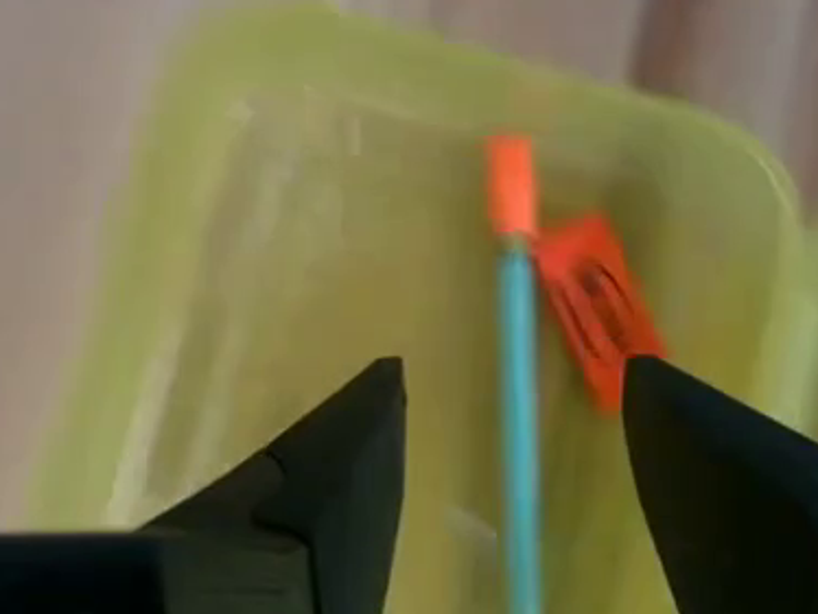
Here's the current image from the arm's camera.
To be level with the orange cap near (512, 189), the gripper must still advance 7.8 cm.
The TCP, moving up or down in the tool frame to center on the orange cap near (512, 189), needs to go 1.1 cm up.
